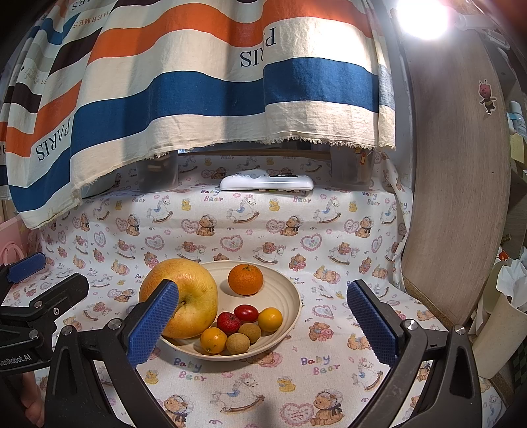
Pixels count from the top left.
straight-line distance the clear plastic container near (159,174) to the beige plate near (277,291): 27.0 cm
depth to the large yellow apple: 17.6 cm
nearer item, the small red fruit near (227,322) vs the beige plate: the small red fruit
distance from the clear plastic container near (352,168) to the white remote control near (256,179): 16.8 cm
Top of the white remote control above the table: 16.3 cm
